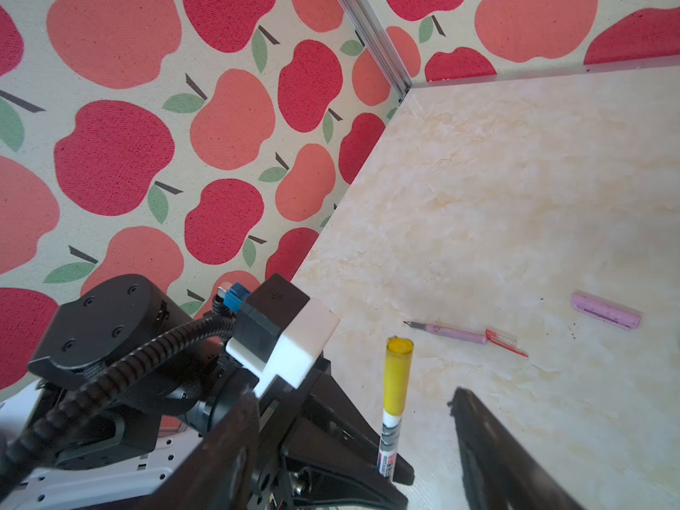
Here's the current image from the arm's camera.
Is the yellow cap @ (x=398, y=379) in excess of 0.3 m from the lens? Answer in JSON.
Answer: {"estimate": false}
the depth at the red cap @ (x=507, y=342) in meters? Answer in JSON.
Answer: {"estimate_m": 0.344}
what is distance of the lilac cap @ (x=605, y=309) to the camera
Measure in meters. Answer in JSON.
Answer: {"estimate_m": 0.286}
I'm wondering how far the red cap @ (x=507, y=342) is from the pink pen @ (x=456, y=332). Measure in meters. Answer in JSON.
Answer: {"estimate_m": 0.063}
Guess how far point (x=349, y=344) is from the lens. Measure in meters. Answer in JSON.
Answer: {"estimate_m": 0.506}
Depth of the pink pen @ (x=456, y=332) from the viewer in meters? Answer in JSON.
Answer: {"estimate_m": 0.386}
